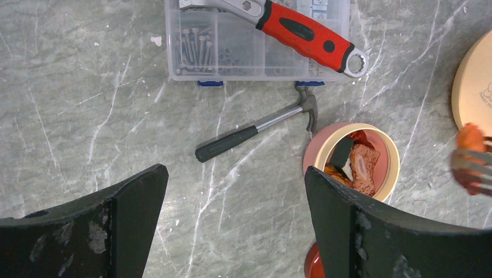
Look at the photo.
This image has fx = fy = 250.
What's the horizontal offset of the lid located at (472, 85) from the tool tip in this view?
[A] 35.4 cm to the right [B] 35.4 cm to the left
A

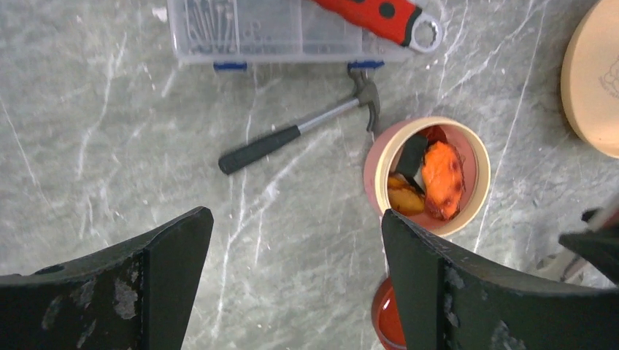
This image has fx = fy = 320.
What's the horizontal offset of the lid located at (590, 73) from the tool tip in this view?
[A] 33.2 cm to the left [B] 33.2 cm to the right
B

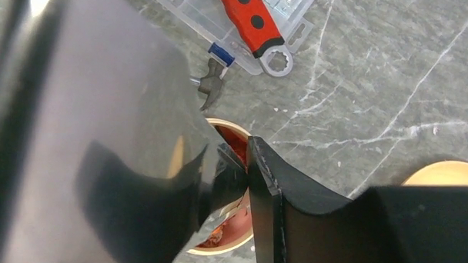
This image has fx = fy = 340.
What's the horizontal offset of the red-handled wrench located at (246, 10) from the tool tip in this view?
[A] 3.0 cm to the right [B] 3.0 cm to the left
A

